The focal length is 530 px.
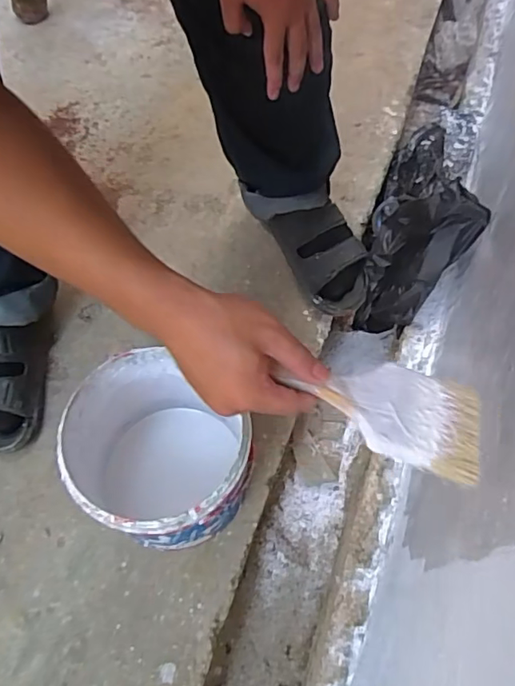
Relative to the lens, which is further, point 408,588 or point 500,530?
point 408,588

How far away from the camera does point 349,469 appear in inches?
32.00

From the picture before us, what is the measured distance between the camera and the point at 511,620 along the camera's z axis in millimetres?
284

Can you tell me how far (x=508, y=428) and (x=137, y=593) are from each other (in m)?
0.47

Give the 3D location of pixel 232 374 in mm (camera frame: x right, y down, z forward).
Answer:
(-15, 19, 325)

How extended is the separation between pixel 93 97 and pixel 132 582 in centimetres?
90.6

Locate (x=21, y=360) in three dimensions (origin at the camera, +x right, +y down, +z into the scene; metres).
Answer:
(-0.315, 0.024, 0.710)

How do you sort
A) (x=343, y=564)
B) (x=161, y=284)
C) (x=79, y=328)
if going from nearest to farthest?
(x=161, y=284) < (x=343, y=564) < (x=79, y=328)

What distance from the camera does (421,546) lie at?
1.719ft

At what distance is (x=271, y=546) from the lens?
0.76 meters

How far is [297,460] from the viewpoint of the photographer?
809 mm

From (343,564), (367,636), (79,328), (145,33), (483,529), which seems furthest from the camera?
(145,33)

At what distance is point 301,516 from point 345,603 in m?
0.17

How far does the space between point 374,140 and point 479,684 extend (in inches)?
35.35

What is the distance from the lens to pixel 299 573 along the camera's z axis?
2.434ft

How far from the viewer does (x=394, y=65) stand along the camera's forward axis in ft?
3.56

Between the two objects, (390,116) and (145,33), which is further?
(145,33)

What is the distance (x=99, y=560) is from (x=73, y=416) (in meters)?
0.21

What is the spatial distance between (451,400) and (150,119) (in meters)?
0.88

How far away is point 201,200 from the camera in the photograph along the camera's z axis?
0.93 meters

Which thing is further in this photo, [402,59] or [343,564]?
[402,59]

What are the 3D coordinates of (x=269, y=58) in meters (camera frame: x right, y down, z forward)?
(0.011, -0.265, 0.494)

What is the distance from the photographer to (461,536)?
16.21 inches
